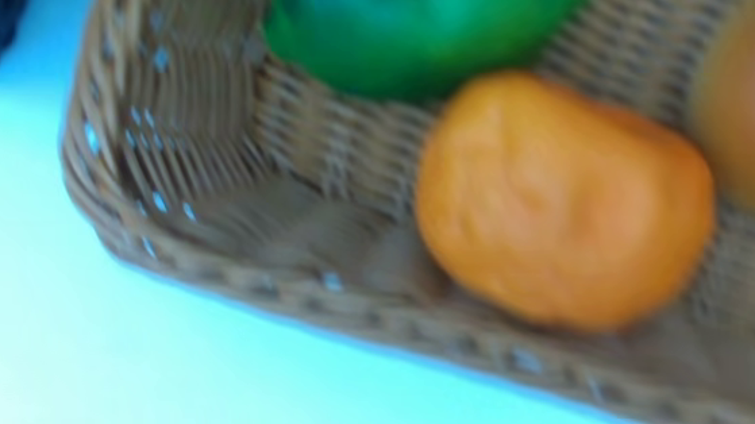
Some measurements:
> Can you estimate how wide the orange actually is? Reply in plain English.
7.4 cm
